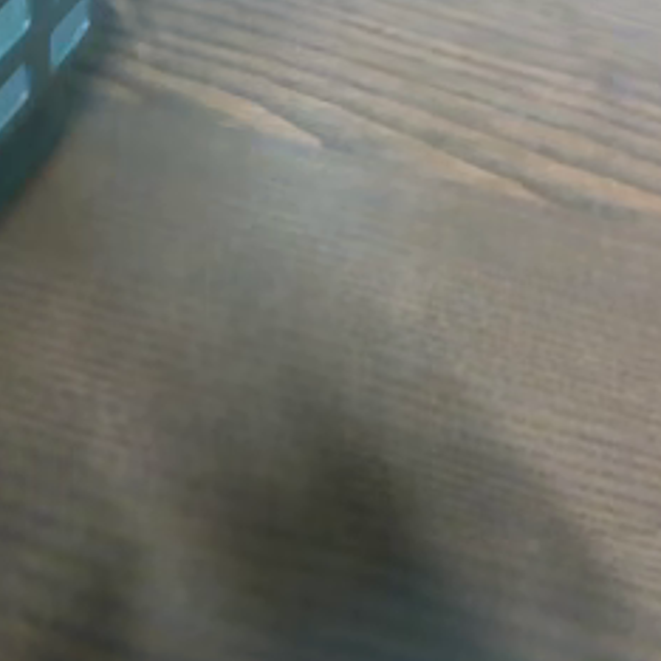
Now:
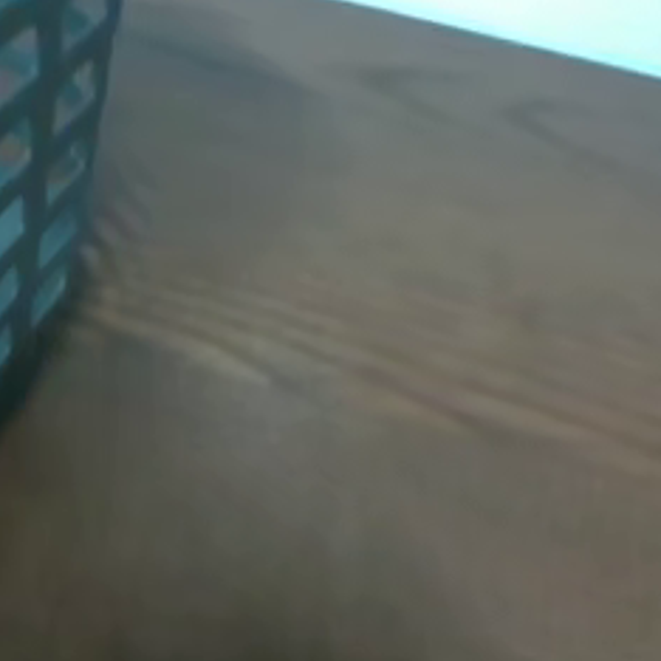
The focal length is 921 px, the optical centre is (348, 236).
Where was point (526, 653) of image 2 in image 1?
[599, 431]
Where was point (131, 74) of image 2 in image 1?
out of view
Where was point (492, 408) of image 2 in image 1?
[566, 177]
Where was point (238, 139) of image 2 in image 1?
out of view
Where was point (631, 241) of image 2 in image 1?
out of view
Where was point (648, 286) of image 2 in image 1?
out of view
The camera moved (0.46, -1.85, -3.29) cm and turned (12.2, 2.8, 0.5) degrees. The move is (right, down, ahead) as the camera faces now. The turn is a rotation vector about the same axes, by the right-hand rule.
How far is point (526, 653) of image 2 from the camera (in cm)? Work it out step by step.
Match in image 1: (599, 431)
Lens distortion: small
With the camera's turn undone = (599, 431) rotated by (-12.2, -2.8, -0.5) degrees = (570, 643)
Parallax in x = 570 - 526 = 44 px
Pixels from centre = 570 - 348 = 222 px
Depth = (focal length × move right - pixels from centre × move ahead) / parallax = (921 × 0.46 - 222 × (-3.29)) / 44 = (423.66 - (-730.38)) / 44 = 1154.04 / 44 = 26.2 cm
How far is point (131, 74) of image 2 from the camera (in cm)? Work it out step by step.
Match in image 1: out of view, so can't triangulate
Depth ≈ 47.7 cm
